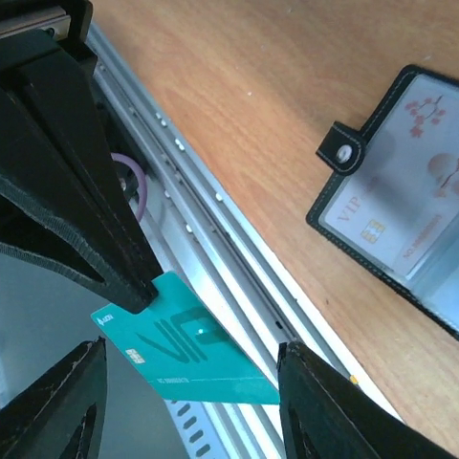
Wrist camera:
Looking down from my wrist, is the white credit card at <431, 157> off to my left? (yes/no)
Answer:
no
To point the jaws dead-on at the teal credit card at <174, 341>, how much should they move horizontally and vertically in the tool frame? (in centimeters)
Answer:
left 0.6 centimeters, then down 2.3 centimeters
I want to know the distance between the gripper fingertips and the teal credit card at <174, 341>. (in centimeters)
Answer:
about 3.9 centimeters
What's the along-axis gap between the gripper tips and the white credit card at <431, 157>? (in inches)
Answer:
about 4.5 inches
